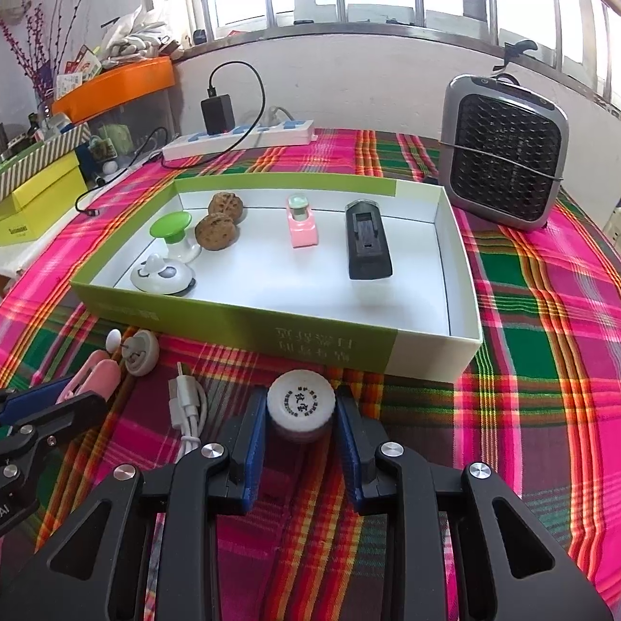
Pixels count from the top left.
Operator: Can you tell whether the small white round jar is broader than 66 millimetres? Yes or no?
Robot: no
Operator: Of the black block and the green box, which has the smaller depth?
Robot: the green box
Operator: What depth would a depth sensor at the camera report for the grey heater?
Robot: approx. 159 millimetres
